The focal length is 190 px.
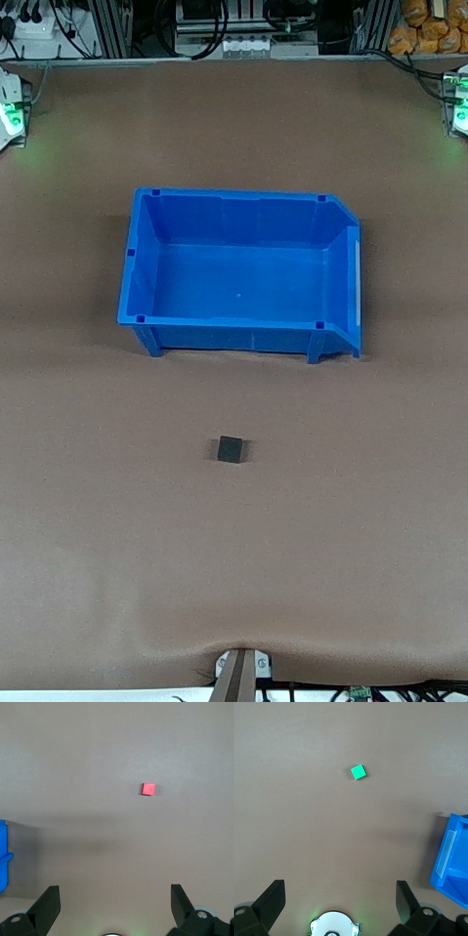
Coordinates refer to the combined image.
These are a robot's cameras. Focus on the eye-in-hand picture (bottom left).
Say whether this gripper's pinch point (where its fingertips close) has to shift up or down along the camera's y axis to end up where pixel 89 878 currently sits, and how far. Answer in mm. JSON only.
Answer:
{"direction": "down", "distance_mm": 150}

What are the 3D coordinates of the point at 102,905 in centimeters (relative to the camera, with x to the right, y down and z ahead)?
(-5.4, 31.8, 69.0)

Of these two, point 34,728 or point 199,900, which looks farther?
point 199,900

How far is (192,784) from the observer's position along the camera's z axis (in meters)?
0.607

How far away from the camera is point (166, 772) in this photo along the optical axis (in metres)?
0.605

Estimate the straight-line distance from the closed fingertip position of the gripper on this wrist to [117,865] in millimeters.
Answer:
509

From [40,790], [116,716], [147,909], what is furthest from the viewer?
[147,909]

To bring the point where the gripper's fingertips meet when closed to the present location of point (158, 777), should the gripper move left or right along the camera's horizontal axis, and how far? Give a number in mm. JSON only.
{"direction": "right", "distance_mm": 137}

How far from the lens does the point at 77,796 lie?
0.631 meters

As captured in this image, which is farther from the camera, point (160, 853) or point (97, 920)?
point (97, 920)

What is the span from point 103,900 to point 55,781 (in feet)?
1.470

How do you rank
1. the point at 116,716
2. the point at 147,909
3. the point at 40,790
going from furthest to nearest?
the point at 147,909 > the point at 40,790 > the point at 116,716

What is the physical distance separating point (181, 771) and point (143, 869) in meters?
0.355

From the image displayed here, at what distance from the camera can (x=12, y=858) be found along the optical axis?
0.671 meters

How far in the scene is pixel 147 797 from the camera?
62.1cm

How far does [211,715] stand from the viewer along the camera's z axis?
569mm

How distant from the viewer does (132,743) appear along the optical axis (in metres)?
0.596

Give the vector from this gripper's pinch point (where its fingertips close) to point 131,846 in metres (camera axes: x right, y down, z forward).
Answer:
(0.051, 0.034, 0.485)

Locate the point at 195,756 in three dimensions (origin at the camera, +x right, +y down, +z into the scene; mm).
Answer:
(252, -202, 592)

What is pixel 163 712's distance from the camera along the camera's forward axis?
1.888 feet

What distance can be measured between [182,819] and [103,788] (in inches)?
11.29

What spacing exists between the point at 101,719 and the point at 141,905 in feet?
2.129

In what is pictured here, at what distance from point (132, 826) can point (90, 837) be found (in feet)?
0.492

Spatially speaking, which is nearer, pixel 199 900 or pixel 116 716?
pixel 116 716

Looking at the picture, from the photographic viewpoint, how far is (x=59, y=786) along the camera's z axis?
0.629 metres

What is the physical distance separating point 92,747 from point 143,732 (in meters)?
0.169

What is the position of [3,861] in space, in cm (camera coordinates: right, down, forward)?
(-36.7, 13.8, 62.6)
